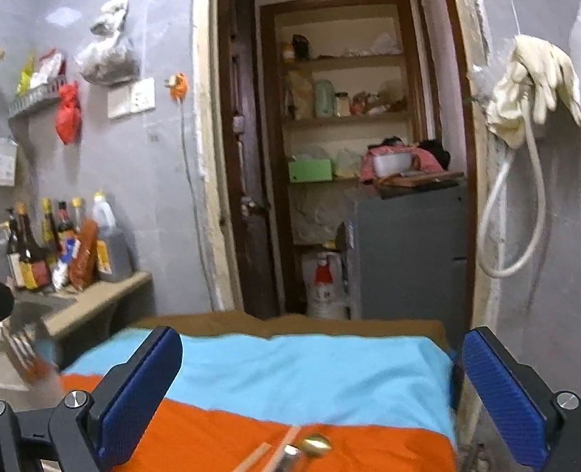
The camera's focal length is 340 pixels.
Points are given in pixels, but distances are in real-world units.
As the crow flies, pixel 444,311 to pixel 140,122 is 1245 mm.
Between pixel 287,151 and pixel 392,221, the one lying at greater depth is pixel 287,151.
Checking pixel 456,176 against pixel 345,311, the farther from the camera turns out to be pixel 345,311.
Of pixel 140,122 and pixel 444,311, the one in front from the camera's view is pixel 140,122.
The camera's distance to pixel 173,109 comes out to 808 mm.
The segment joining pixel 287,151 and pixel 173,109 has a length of 1338 mm.
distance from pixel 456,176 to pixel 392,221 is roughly 339 mm
